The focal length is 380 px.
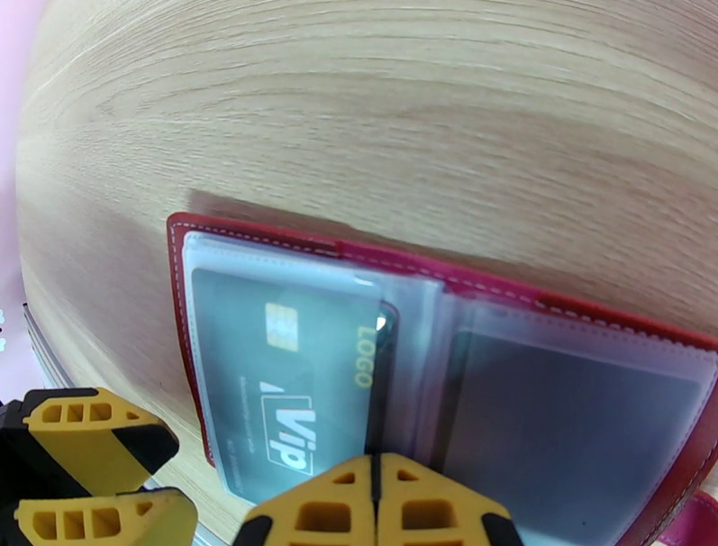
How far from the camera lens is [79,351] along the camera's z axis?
0.221 meters

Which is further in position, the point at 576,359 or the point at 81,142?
the point at 81,142

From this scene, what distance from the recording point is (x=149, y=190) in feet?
0.392

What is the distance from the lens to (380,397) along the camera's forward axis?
0.270 feet

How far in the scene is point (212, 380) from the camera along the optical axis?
4.09 inches

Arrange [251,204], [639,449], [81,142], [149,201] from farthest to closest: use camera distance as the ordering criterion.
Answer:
[81,142]
[149,201]
[251,204]
[639,449]

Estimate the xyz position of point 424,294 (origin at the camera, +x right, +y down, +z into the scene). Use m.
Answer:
(0.013, 0.004, 0.072)

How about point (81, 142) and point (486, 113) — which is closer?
point (486, 113)

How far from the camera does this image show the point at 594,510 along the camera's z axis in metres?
0.066

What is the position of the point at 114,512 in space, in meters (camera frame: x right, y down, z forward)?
(-0.074, 0.070, 0.074)

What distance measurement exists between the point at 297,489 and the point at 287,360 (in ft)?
0.103

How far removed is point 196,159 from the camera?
4.06 inches

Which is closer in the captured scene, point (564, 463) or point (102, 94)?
point (564, 463)

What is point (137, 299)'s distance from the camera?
142 mm

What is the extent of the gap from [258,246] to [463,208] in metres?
0.047

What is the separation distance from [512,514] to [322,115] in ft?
0.356

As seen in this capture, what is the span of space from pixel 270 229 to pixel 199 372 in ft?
0.169

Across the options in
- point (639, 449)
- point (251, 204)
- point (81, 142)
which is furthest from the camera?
point (81, 142)

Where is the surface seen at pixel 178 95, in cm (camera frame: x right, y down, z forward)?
(-5.9, -5.8, 10.2)

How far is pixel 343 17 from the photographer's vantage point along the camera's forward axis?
7.1 centimetres

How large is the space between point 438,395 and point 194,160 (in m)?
0.094

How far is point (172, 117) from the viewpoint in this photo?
4.16 inches

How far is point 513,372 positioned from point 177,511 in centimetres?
10.1
